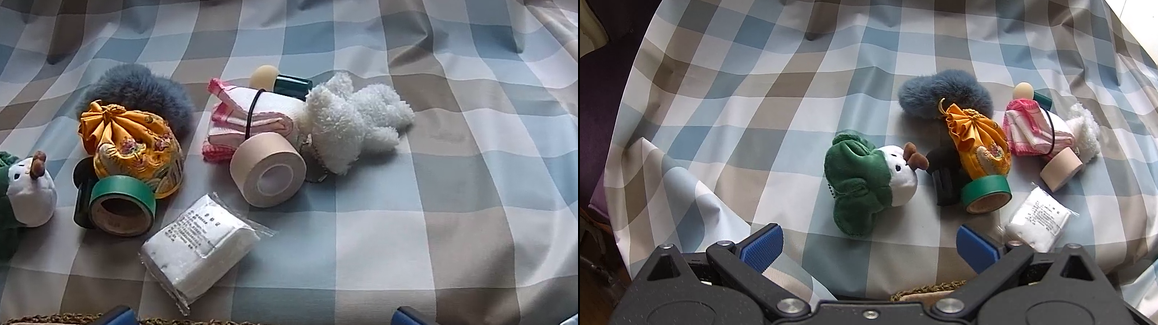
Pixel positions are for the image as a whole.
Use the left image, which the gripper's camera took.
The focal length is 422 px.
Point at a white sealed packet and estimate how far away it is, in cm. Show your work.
Location: (200, 251)
Endpoints: (160, 283), (233, 213)
Size in the image = √((233 - 160)² + (283 - 213)²) = 101 px
Physical size ≈ 6.2 cm
Depth = focal length · physical size / size in the image = 422 · 6.2 / 101 = 25.9 cm
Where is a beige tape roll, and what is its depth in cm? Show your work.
Location: (268, 173)
Endpoints: (243, 142), (290, 197)
Size in the image = √((290 - 243)² + (197 - 142)²) = 72 px
Physical size ≈ 5.2 cm
Depth = focal length · physical size / size in the image = 422 · 5.2 / 72 = 30.5 cm
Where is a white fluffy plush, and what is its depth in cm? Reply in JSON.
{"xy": [357, 124], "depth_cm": 29.9}
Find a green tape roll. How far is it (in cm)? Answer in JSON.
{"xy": [121, 206], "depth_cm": 28.6}
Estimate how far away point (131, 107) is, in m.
0.324
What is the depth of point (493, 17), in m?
0.452
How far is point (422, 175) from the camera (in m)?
0.307
